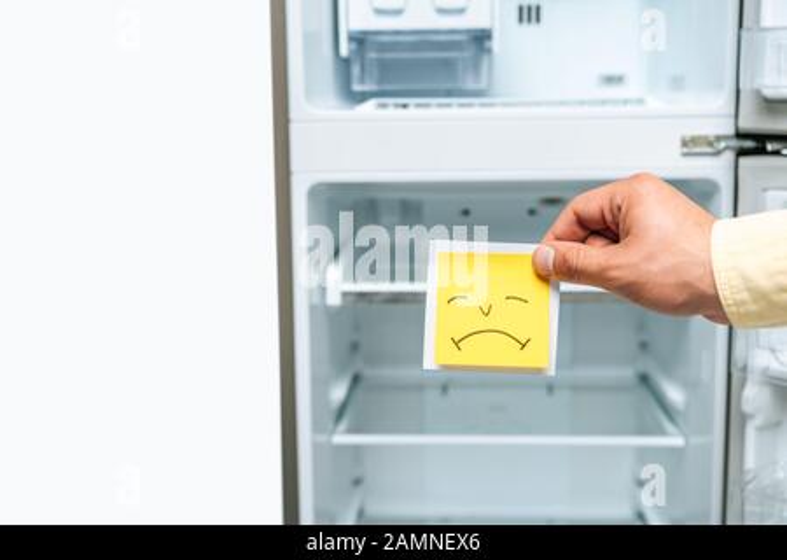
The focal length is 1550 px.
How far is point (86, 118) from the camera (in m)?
1.188
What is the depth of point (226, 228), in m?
1.193
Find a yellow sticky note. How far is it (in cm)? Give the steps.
Position in the image: (488, 310)
Endpoints: (431, 258), (553, 366)
Size in pixels = √((553 − 431)² + (366 − 258)²) = 163 px
Actual size ≈ 10.2 cm
Depth = focal length × actual size / size in pixels = 1550 × 10.2 / 163 = 97.0 cm
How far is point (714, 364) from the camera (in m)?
1.215
